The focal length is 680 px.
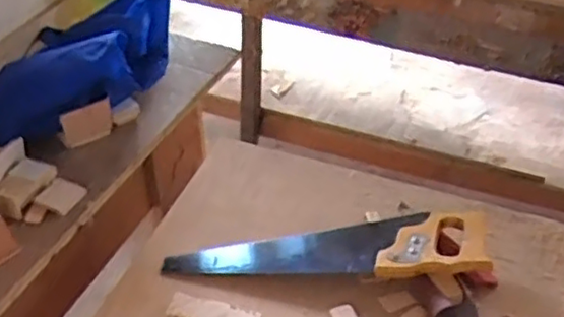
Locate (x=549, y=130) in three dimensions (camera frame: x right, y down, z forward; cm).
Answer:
(90.2, -9.4, 228.3)

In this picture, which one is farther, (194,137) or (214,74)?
(194,137)

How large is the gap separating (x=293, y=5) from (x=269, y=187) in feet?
2.695

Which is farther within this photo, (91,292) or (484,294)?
(91,292)

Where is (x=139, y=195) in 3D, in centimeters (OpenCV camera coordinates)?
(-23.8, 6.2, 113.5)

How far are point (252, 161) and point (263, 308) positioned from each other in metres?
0.262

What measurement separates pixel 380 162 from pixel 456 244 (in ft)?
3.320

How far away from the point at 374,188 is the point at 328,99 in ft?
4.439

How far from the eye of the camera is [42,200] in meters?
0.904

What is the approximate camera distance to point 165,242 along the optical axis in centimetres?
87.9

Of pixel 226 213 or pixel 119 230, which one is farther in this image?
pixel 119 230

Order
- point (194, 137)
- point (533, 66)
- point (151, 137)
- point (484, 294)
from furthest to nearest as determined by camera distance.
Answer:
point (533, 66) → point (194, 137) → point (151, 137) → point (484, 294)

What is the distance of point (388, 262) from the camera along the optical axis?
32.33 inches

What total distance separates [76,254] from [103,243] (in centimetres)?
6.4

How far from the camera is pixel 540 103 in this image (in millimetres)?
2338

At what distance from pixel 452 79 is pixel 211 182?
1656 mm

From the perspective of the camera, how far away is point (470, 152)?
219.4 cm

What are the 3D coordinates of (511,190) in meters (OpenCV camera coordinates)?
(0.605, 0.084, 1.783)

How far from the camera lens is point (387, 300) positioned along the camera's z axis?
0.815 metres

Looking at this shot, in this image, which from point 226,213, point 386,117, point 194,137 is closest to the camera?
point 226,213

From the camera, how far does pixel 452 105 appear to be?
2.428 meters

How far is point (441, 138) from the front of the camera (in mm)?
2219

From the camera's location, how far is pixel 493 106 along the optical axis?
2.369 m
